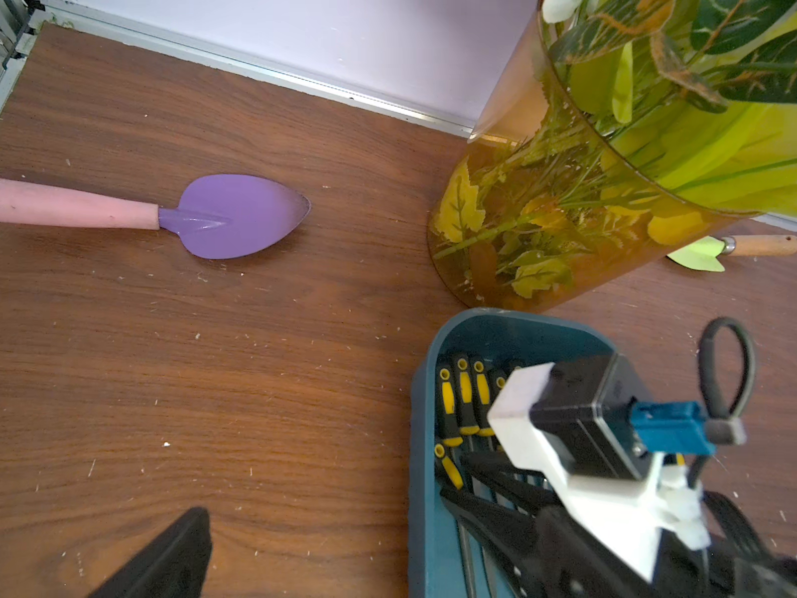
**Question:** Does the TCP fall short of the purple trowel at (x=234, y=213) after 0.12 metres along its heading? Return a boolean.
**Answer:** true

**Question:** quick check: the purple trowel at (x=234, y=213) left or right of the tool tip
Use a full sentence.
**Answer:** With the gripper as reference, the purple trowel at (x=234, y=213) sits to the left.

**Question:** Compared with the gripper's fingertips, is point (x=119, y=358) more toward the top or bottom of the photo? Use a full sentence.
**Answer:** Point (x=119, y=358) is nearer the top of the photo than the gripper's fingertips.

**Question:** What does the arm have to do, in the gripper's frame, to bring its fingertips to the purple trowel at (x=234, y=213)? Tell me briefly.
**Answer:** You'd move 0.112 metres left, 0.038 metres up and 0.225 metres forward.

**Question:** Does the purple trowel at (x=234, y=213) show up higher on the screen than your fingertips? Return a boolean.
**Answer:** True.

